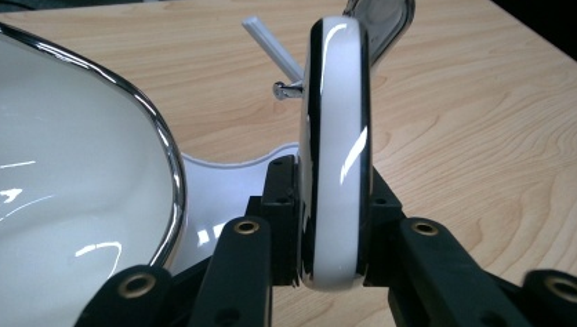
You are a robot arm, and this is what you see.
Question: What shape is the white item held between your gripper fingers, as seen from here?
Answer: A long, narrow rounded oval

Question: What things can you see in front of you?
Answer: Black gripper fingers, glossy white objects with shiny trim, a wooden table

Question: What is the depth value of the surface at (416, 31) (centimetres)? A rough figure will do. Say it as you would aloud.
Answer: thirty-seven centimetres

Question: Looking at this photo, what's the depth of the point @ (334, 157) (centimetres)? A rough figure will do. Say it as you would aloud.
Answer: seven centimetres

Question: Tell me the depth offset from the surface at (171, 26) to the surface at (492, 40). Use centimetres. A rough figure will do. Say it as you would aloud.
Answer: ten centimetres

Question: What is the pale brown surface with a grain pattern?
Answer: It is a wood-grain tabletop.

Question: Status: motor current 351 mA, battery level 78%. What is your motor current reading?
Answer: My motor current is 351 mA.

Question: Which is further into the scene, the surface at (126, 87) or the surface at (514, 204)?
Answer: the surface at (514, 204)

